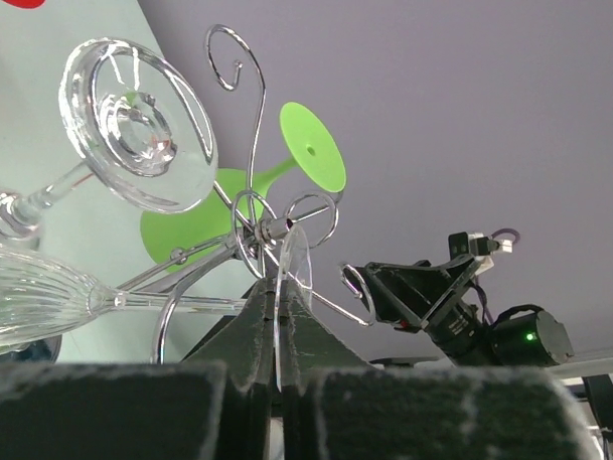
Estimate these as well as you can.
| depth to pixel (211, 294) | 694 mm |
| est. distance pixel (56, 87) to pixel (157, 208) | 507 mm |
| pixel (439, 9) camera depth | 673 mm |
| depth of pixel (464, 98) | 702 mm |
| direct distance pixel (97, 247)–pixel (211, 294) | 216 mm |
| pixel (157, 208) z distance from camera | 154 mm |
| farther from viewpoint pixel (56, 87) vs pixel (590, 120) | Pixel (590, 120) |
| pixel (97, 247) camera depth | 527 mm |
